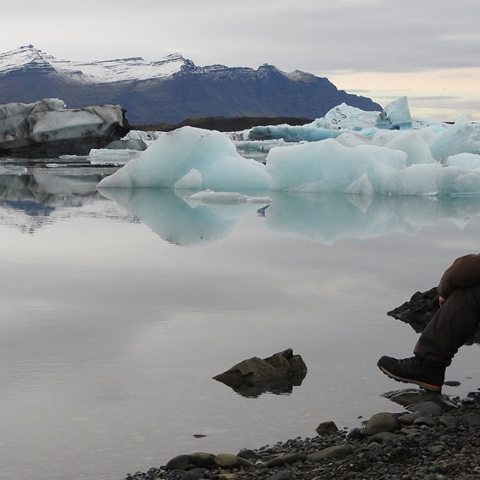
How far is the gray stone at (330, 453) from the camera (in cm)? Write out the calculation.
Edges: (307, 458), (353, 448)
Physical size: about 17.3 cm
Size in the image = sqrt((353 - 307)^2 + (458 - 448)^2) = 47 px
Focal length: about 950 px
Depth = focal length * physical size / size in the image = 950 * 17.3 / 47 = 349.7 cm
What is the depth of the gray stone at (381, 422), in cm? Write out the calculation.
Edges: (363, 426), (399, 420)
Physical size: about 14.6 cm
Size in the image = sqrt((399 - 363)^2 + (426 - 420)^2) = 36 px
Depth = focal length * physical size / size in the image = 950 * 14.6 / 36 = 385.3 cm
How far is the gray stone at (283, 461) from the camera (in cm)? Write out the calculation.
Edges: (265, 464), (306, 455)
Physical size: about 15.4 cm
Size in the image = sqrt((306 - 265)^2 + (464 - 455)^2) = 42 px
Depth = focal length * physical size / size in the image = 950 * 15.4 / 42 = 348.3 cm
